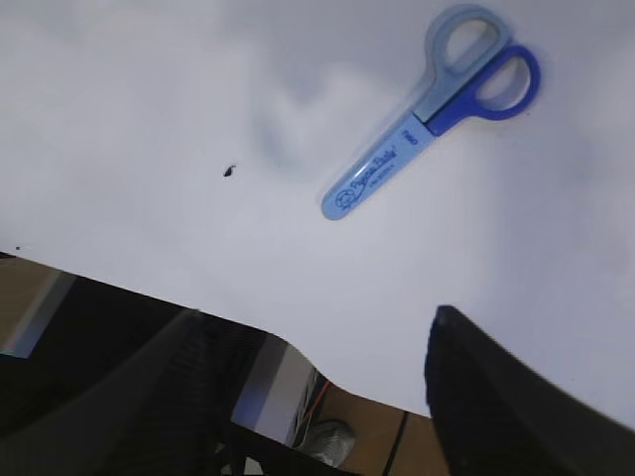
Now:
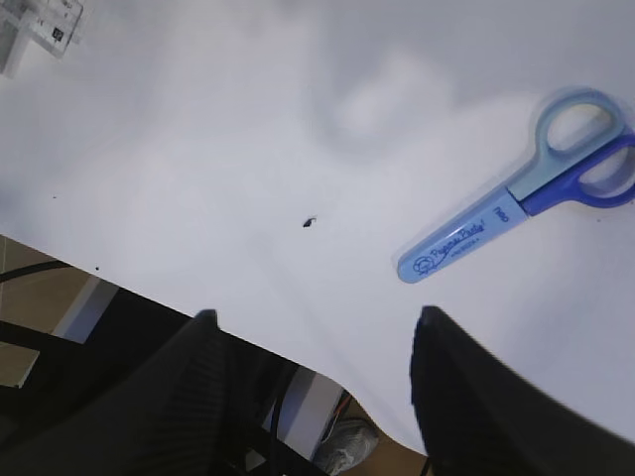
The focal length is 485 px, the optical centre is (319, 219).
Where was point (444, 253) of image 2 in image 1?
[362, 184]
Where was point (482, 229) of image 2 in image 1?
[395, 155]
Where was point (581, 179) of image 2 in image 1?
[479, 96]
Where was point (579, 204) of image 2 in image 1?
[480, 119]
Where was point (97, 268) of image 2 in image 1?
[18, 247]
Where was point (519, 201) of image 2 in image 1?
[424, 123]
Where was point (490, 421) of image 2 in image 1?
on the gripper
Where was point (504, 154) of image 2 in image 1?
[406, 78]
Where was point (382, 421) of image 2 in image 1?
[327, 370]
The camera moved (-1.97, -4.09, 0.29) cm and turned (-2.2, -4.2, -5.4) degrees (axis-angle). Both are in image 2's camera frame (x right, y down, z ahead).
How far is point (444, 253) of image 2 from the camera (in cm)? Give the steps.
In image 1: (362, 184)
Lens distortion: small
With the camera's turn undone = (362, 184) rotated by (2.2, 4.2, 5.4) degrees = (402, 171)
Disparity in y = 171 − 253 = -82 px
Pixels from centre = 171 − 219 = -48 px
Depth = (focal length × move down − pixels from centre × move ahead) / disparity = (485 × (-4.09) − (-48) × 0.29) / (-82) = (-1983.65 − (-13.92)) / (-82) = -1969.73 / (-82) = 24.0 cm
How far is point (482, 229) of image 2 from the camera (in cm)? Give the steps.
In image 1: (395, 155)
Lens distortion: small
With the camera's turn undone = (395, 155) rotated by (2.2, 4.2, 5.4) degrees = (439, 144)
Disparity in y = 144 − 229 = -85 px
Pixels from centre = 144 − 219 = -75 px
Depth = (focal length × move down − pixels from centre × move ahead) / disparity = (485 × (-4.09) − (-75) × 0.29) / (-85) = (-1983.65 − (-21.75)) / (-85) = -1961.9 / (-85) = 23.1 cm
